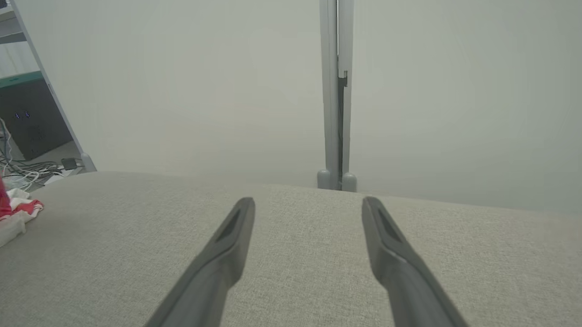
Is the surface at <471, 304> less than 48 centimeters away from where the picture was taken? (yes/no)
yes
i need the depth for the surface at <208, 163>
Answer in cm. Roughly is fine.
Estimated at 90 centimeters.
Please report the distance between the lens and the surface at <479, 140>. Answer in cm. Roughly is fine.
About 58 centimeters from the camera.
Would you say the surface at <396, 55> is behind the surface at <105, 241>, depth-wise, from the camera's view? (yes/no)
yes
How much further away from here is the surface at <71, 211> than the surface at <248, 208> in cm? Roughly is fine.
The surface at <71, 211> is 33 centimeters farther back.
